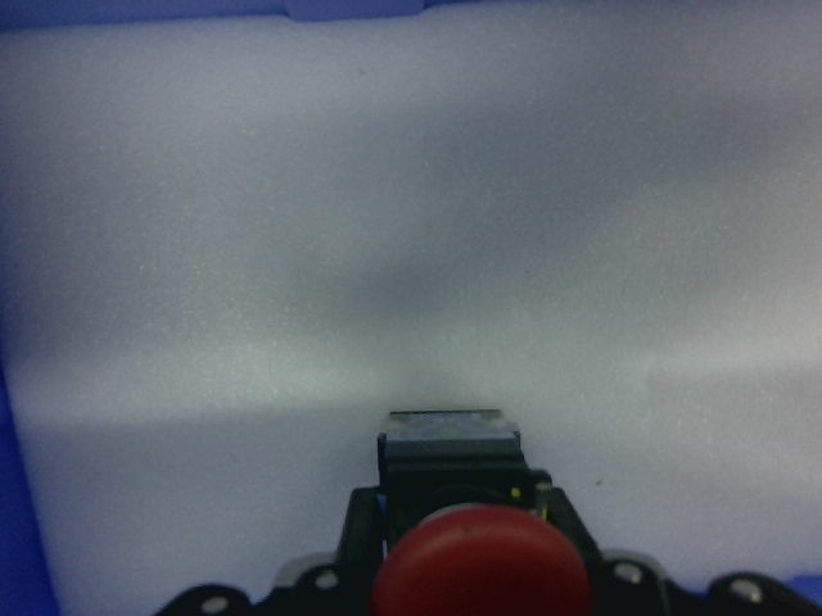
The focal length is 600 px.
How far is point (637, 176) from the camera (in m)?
0.18
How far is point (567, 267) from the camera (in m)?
0.19
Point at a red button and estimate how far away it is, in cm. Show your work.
Position in the image: (480, 561)
Edge pixels: (387, 560), (581, 560)
Size in pixels = 581 - 387 = 194 px
Actual size ≈ 3.7 cm
Distance from the camera = focal length · actual size / size in pixels = 600 · 3.7 / 194 = 11.4 cm
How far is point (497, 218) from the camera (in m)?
0.19
